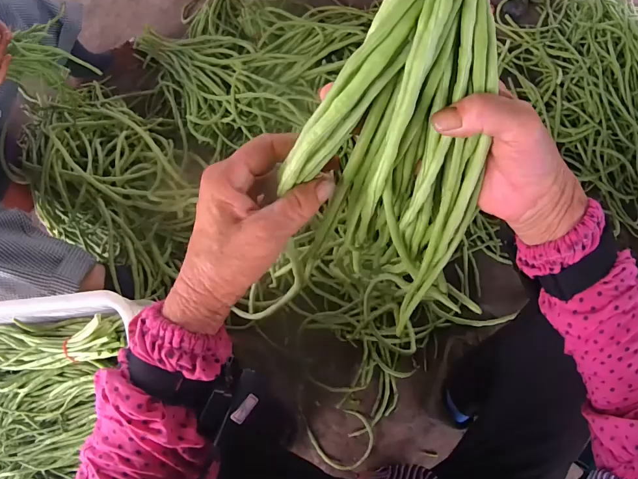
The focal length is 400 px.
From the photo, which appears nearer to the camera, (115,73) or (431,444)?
(431,444)

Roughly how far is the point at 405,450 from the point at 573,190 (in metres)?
0.610

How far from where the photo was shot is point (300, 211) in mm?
240

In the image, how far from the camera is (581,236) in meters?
0.219

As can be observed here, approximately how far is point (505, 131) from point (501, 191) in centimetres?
5.3

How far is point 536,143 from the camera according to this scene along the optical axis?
0.196m

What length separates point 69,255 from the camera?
1.793ft

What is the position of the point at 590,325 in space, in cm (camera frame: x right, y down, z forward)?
(19.0, 6.2, 22.7)

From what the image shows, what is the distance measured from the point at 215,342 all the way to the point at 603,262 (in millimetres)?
271

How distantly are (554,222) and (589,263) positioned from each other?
0.132ft

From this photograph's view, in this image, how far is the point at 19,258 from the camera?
0.469m

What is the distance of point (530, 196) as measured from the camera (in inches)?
8.96

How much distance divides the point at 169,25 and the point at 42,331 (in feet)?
2.576

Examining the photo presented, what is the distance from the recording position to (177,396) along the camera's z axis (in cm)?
24.6

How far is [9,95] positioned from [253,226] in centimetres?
76.4

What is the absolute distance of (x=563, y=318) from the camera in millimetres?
248

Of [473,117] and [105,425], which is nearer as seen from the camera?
[473,117]

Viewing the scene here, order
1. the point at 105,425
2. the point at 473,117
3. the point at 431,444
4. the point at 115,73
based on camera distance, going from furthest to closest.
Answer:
the point at 115,73
the point at 431,444
the point at 105,425
the point at 473,117

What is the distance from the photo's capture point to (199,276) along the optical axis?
23.6 cm

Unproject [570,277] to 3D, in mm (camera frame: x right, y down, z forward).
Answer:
(173, 28, 235)

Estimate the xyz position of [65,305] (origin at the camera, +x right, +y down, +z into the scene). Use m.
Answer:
(-0.331, 0.092, 0.446)

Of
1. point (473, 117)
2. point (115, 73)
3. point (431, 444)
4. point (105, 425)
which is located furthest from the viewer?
point (115, 73)
